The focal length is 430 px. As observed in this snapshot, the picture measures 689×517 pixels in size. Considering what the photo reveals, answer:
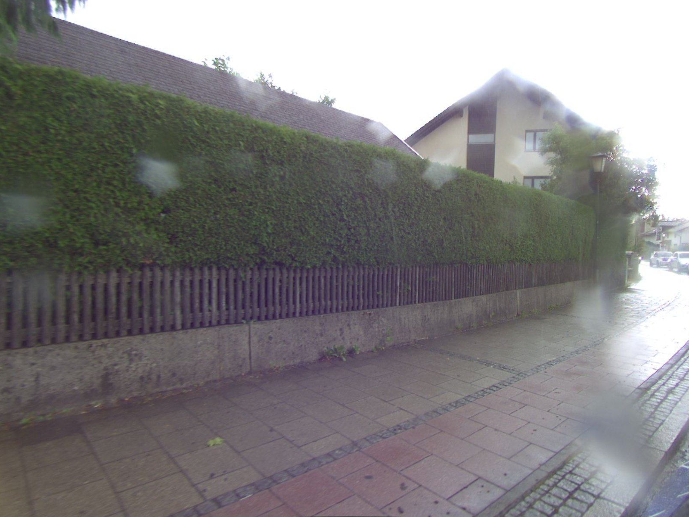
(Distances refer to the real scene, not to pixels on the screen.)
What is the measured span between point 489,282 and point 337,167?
165 inches

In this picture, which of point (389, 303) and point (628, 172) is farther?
point (628, 172)

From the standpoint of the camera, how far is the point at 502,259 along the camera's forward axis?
26.6ft

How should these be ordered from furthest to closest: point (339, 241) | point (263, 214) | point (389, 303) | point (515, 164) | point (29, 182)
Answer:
point (515, 164), point (389, 303), point (339, 241), point (263, 214), point (29, 182)

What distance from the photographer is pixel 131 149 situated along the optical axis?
11.9 feet

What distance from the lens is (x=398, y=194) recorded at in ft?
19.1

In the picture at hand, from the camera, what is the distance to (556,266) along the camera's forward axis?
10424 mm

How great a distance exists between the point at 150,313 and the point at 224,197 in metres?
1.22

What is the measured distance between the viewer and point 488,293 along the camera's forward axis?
7.72m

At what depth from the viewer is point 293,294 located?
5544mm

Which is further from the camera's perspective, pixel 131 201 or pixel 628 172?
pixel 628 172

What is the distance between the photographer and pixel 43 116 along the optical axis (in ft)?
10.6

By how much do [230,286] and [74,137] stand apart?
1.81m

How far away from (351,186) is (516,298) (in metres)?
4.99

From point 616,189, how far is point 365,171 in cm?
1112

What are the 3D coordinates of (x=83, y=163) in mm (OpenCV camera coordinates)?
(-2064, -725, 3408)

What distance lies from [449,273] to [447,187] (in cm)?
133

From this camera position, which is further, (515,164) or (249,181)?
(515,164)

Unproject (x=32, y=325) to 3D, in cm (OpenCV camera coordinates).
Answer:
(-282, 58, 392)

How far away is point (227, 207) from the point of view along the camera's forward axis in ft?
13.6

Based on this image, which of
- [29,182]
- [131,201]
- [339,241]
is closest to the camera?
[29,182]

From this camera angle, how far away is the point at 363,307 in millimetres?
5552

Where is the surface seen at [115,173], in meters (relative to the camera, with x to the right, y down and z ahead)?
(-1.88, -0.67, 3.54)
